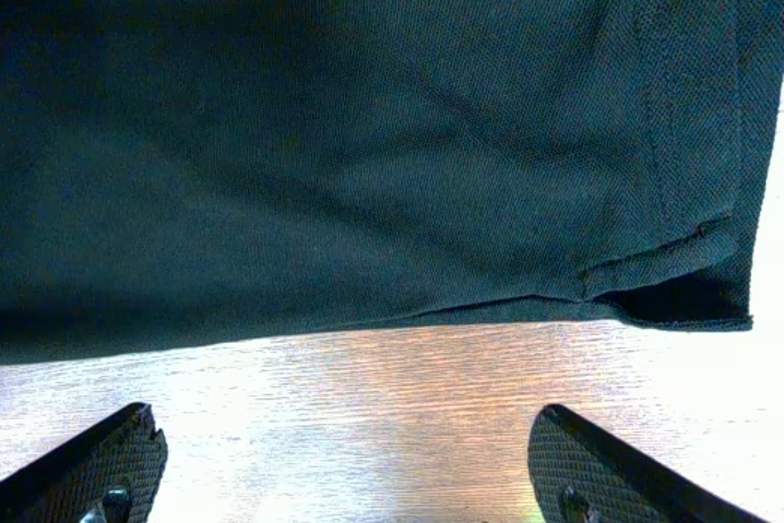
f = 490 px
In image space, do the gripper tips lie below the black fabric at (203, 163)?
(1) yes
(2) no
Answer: 1
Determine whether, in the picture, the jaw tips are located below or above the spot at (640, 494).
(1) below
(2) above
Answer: 2
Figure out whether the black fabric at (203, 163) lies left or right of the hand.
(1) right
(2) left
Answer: 2
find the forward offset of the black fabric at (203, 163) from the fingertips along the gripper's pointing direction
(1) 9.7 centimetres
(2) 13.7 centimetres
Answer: 1
